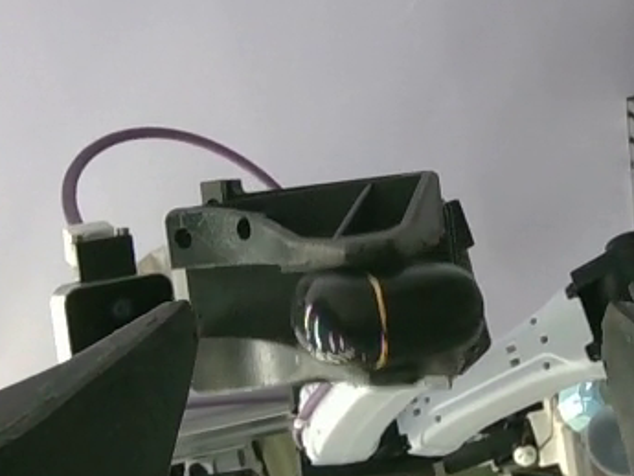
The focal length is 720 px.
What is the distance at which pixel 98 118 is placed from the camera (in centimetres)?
74.6

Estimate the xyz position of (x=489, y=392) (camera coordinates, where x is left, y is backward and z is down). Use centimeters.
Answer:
(-12.8, -52.7, 11.5)

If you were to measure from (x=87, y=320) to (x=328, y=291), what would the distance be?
15.1cm

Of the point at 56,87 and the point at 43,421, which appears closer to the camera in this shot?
the point at 43,421

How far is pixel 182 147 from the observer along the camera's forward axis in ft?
2.485

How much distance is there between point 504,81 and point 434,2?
0.363ft

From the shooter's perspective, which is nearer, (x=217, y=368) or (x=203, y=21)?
(x=217, y=368)

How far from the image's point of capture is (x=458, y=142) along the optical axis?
0.755m

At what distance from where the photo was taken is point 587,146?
2.478 ft

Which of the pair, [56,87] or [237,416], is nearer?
[56,87]

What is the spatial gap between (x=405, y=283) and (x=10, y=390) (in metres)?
0.090

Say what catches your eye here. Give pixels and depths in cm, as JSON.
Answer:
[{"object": "case", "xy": [379, 318], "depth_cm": 16.2}]

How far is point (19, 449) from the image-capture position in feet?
0.274

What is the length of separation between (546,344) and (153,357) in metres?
0.420

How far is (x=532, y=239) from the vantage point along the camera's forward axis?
806 mm

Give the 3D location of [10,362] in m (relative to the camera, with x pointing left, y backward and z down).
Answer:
(0.346, -0.871, 0.141)

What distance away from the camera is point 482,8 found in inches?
27.30

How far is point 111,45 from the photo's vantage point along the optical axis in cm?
71.4
